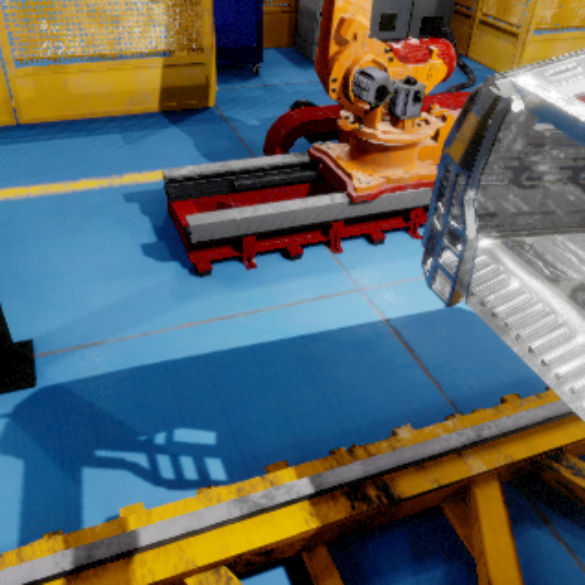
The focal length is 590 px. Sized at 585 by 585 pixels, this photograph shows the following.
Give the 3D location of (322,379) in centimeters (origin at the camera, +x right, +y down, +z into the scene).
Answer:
(16, 48, 320)

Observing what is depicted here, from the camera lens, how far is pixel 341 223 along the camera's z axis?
4.15 meters

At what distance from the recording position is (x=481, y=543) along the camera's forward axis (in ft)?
7.55

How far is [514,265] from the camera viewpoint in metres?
2.12

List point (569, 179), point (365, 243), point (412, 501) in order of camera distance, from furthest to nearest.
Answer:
point (365, 243) > point (412, 501) > point (569, 179)

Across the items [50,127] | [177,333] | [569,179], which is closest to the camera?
[569,179]

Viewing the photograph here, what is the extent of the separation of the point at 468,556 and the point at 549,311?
1.15m

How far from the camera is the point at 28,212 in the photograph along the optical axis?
4.43 m

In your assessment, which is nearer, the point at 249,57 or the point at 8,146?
the point at 8,146

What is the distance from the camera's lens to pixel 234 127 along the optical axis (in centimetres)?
595

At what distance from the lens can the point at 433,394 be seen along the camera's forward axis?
316 centimetres

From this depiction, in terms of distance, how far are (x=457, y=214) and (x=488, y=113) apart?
0.50 metres

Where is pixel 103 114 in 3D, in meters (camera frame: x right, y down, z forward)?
(-1.94, -1.81, 6.00)

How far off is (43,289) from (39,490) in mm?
1509

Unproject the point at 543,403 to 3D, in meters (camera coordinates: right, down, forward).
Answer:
(1.20, 0.54, 2.85)

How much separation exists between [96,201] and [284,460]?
113 inches

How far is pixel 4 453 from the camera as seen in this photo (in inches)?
106

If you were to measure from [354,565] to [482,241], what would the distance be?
138cm

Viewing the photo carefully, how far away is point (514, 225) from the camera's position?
230 centimetres

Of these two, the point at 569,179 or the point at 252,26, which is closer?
the point at 569,179

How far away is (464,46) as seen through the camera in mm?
8461

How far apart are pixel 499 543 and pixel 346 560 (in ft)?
1.98

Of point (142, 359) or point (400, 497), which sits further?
point (142, 359)
